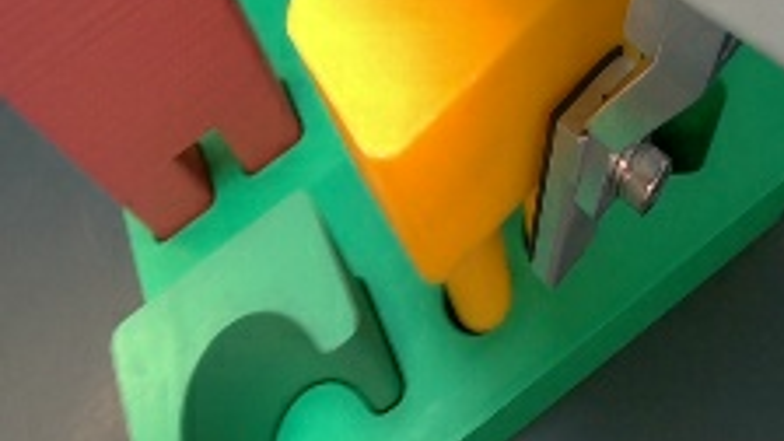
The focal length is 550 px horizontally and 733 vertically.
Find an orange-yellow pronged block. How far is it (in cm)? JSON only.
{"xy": [442, 19], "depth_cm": 10.3}
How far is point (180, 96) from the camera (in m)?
0.173
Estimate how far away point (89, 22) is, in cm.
14.4
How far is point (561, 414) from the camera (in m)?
0.215
